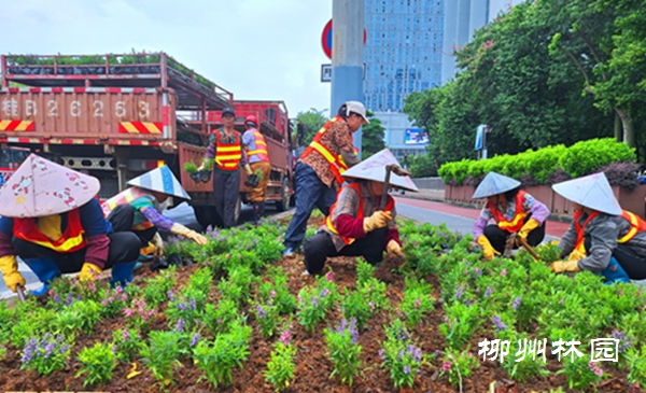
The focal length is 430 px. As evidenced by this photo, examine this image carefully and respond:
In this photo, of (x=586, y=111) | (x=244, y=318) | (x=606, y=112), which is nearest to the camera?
(x=244, y=318)

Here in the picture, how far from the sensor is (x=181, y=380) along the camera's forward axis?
200 centimetres

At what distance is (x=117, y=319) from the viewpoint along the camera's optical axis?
2691mm

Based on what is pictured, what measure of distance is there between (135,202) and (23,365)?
2.01 metres

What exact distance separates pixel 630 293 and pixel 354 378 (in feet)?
6.90

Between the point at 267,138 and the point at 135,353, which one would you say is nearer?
the point at 135,353

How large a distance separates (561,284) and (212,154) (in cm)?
482

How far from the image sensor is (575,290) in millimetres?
3016

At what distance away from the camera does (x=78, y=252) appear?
3225 millimetres

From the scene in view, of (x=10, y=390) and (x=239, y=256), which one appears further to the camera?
(x=239, y=256)

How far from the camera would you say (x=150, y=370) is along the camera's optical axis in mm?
2072

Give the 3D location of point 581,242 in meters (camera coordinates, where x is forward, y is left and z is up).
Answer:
(3.89, -2.36, -0.42)

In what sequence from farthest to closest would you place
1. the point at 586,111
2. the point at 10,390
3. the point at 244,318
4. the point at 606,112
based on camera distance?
the point at 586,111 → the point at 606,112 → the point at 244,318 → the point at 10,390

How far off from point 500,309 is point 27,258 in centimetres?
333

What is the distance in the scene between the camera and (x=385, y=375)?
80.7 inches

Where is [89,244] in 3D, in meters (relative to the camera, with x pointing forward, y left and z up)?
(3.10, 1.69, -0.35)

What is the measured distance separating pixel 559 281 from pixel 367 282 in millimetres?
1426

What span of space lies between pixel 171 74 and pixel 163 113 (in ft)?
4.48

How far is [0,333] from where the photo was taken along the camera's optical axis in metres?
2.36

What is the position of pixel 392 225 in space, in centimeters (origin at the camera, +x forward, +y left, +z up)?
(371, -60, -25)

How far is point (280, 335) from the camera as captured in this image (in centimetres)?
242

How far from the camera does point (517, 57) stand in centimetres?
1958
